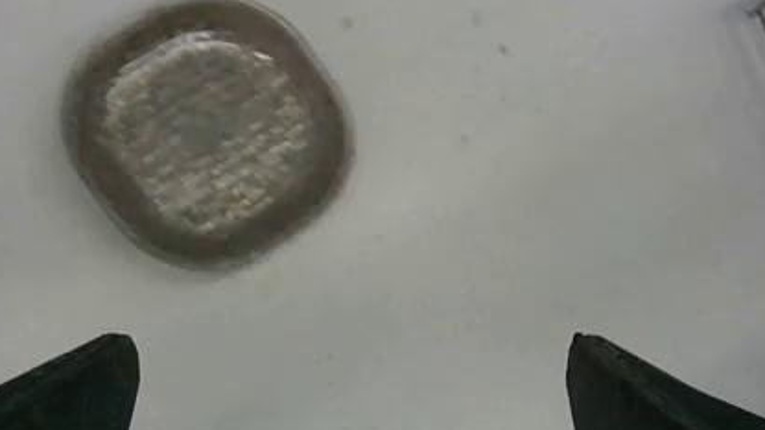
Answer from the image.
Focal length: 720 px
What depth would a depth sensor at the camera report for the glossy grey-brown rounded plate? Estimated at 40.8 centimeters.
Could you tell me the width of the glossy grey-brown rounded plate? My estimate is 14.4 centimeters.
